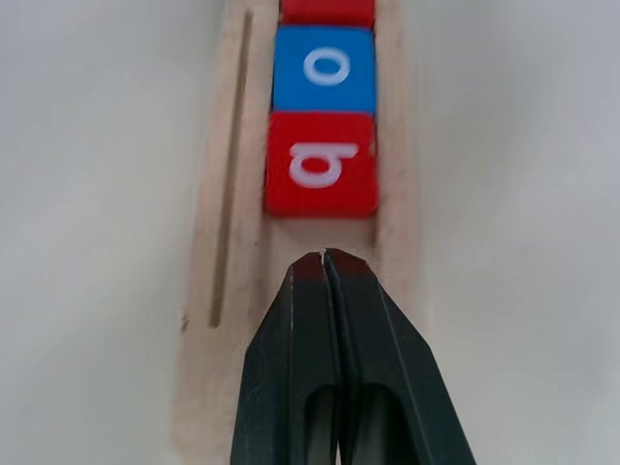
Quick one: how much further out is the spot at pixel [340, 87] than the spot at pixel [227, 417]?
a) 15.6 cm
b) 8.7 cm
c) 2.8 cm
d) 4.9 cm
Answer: c)
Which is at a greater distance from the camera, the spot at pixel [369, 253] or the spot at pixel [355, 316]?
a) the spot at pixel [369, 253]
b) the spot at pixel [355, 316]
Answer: a)
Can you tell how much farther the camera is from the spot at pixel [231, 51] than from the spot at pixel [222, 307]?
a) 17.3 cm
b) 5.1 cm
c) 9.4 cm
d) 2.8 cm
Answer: d)
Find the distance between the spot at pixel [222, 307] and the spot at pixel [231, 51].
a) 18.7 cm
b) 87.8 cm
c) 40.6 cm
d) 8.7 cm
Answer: d)
